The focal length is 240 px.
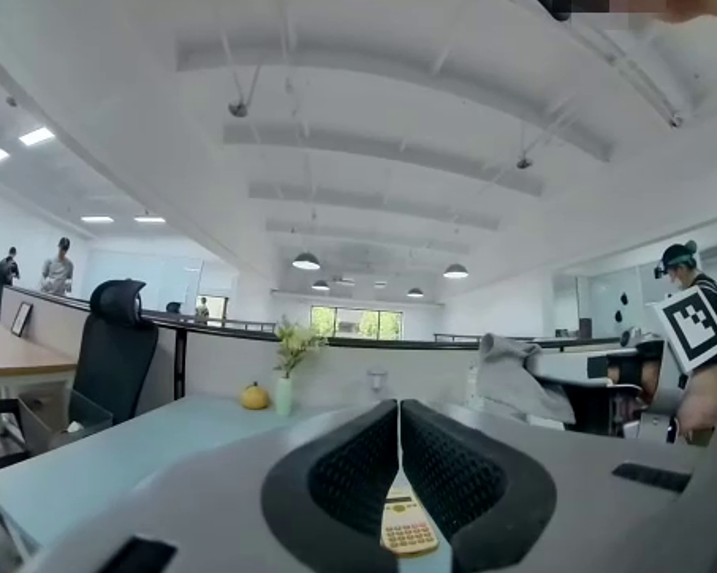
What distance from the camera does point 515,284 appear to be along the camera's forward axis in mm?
4278

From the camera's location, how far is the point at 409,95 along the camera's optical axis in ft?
7.60

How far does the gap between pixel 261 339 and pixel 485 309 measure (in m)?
5.27

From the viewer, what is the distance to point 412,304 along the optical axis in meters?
5.80

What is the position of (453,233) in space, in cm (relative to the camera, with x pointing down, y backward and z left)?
(-126.7, -526.9, -222.5)

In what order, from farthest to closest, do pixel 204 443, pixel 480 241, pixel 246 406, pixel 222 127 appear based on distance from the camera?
pixel 480 241
pixel 222 127
pixel 246 406
pixel 204 443

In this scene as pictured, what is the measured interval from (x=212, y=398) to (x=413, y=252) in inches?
228.63

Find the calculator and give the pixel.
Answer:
[409,523]

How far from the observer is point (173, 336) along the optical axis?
33.46 inches

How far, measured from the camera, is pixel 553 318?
11.610ft

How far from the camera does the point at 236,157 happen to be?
11.530 ft

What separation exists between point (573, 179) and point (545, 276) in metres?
1.83

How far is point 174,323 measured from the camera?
0.89 metres

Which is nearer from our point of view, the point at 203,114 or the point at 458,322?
the point at 203,114

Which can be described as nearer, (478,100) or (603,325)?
(478,100)

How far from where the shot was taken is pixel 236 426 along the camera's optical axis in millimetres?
599

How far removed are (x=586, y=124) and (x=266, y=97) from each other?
409.4cm

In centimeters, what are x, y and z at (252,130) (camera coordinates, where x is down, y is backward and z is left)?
(-215.8, -291.7, 154.0)
